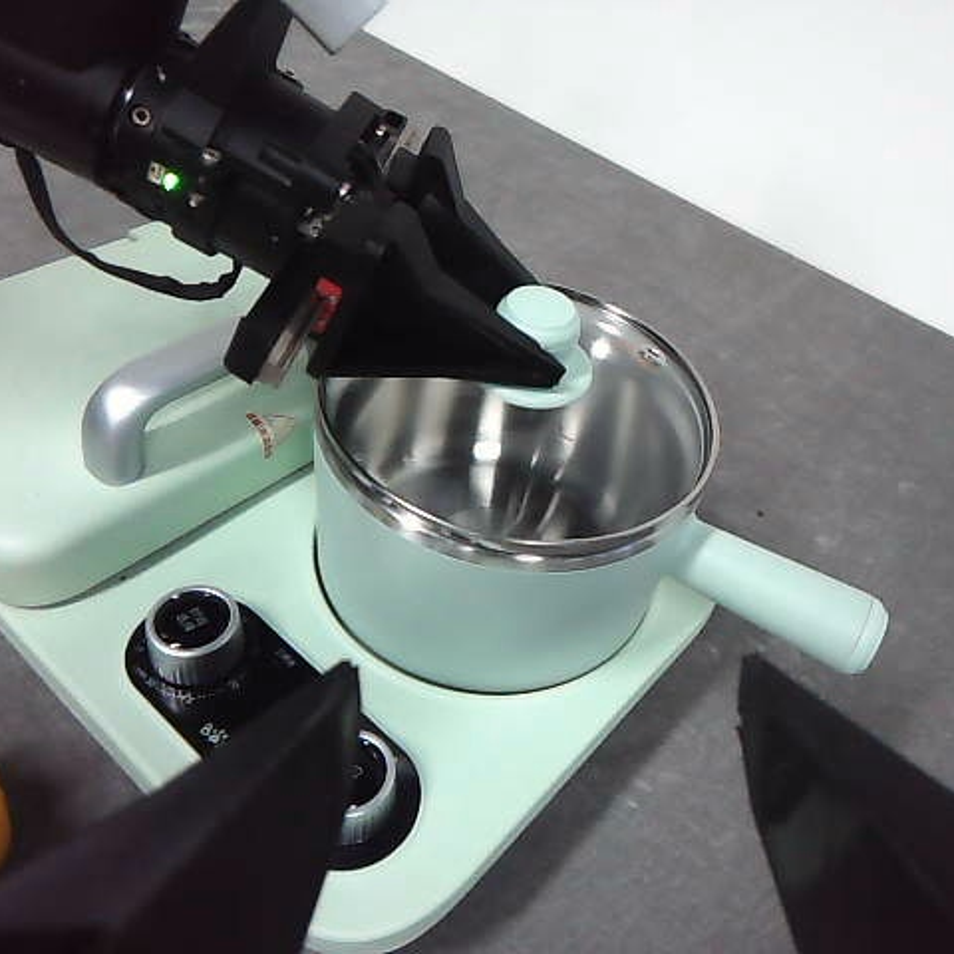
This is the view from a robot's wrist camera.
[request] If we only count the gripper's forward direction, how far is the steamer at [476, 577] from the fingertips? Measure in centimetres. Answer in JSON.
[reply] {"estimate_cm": 16.5}
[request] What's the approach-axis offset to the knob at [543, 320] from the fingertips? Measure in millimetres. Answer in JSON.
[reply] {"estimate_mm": 219}
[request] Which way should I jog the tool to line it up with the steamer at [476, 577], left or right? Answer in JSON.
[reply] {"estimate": "left"}
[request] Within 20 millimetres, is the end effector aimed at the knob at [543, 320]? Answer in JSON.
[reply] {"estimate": true}
